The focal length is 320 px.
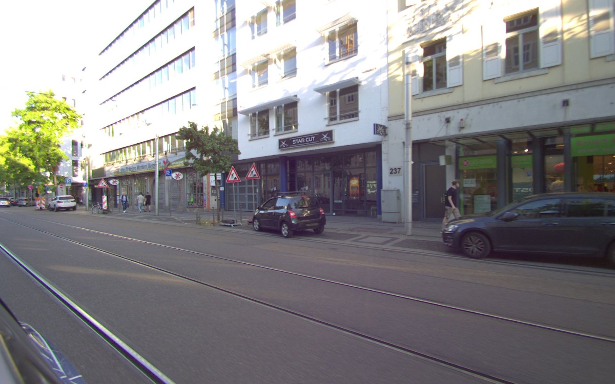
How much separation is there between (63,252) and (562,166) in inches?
651

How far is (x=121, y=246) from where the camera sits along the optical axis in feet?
31.2

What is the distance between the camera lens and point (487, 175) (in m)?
16.0

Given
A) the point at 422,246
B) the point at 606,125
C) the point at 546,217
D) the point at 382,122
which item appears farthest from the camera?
the point at 382,122

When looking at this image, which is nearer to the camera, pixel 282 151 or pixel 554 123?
pixel 554 123

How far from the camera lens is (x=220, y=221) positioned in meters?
17.1

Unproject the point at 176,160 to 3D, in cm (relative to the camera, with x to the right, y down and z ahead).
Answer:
(-1073, -254, 2704)

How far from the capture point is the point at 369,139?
14.9m

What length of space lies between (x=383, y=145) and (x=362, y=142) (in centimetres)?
109

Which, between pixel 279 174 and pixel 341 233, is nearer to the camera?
pixel 341 233

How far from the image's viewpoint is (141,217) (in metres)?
23.8

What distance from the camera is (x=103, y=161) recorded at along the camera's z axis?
134ft

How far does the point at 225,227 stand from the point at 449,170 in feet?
33.2

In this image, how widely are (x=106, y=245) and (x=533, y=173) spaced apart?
14588 mm

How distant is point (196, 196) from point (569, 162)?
920 inches

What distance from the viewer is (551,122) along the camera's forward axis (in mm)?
10422

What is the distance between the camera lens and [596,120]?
28.0 ft

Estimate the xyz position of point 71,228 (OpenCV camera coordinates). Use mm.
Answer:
(-11594, 1823, 15999)

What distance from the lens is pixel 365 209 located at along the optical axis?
1666cm

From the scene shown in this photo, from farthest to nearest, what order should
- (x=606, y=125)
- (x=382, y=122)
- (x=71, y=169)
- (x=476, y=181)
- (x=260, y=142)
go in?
(x=71, y=169) → (x=260, y=142) → (x=382, y=122) → (x=476, y=181) → (x=606, y=125)

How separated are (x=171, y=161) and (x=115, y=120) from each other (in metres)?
14.7

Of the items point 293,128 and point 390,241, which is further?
point 293,128

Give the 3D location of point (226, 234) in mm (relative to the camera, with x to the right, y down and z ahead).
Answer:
(-3006, 1660, 12584)
